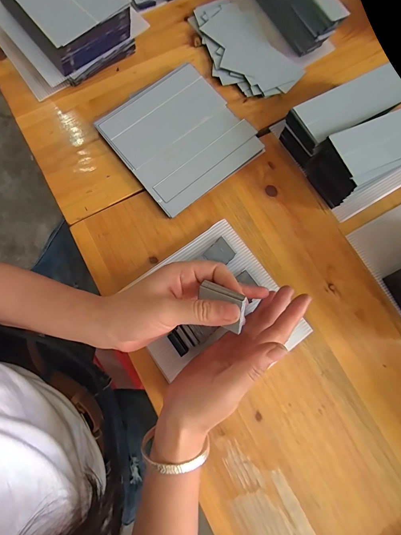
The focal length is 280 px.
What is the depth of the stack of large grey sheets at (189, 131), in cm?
36.9
